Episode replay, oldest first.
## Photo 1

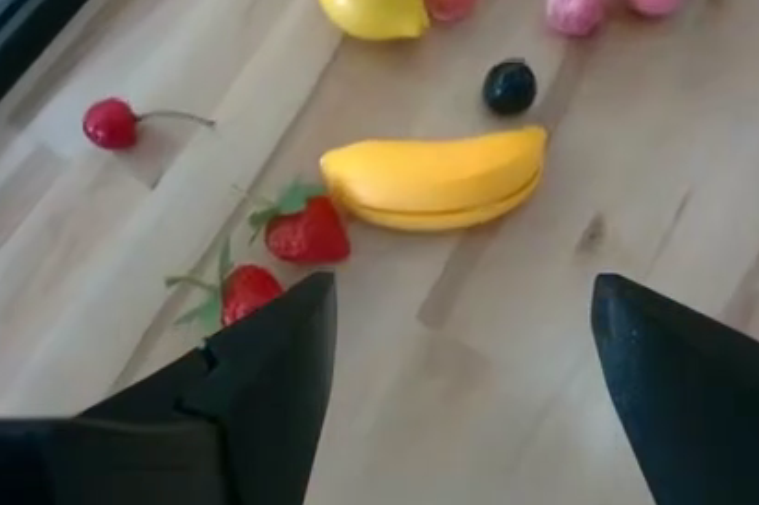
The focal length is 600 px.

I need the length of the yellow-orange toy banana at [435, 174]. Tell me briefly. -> Approximately 9.0 cm.
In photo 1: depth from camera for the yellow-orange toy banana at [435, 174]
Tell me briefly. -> Roughly 23.4 cm from the viewpoint.
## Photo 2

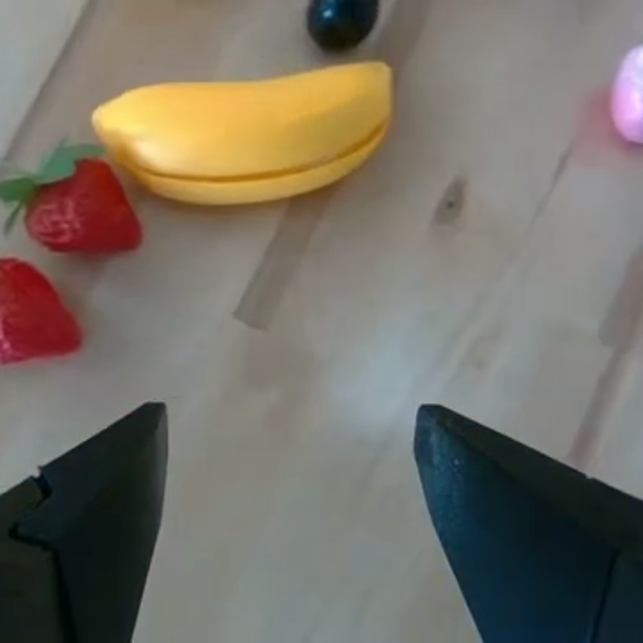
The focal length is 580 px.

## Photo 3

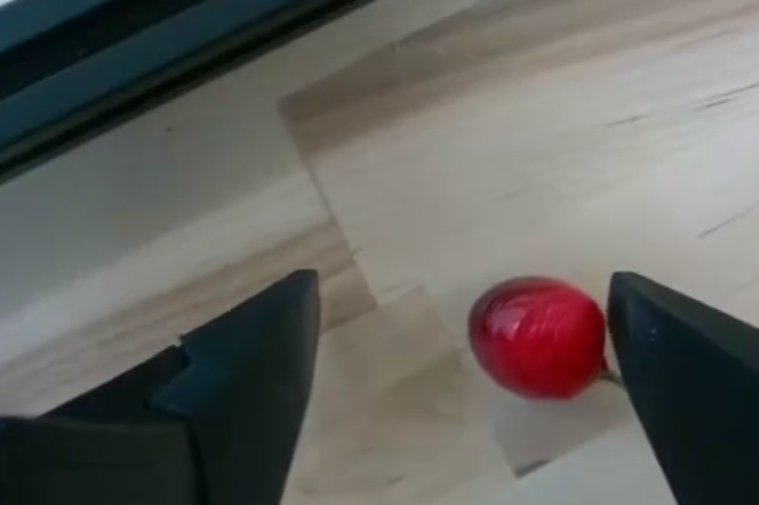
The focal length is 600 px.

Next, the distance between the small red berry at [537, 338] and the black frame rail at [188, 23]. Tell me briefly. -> Looks like 7.7 cm.
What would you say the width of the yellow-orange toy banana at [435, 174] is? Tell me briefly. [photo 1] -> About 3.7 cm, judging by the image.
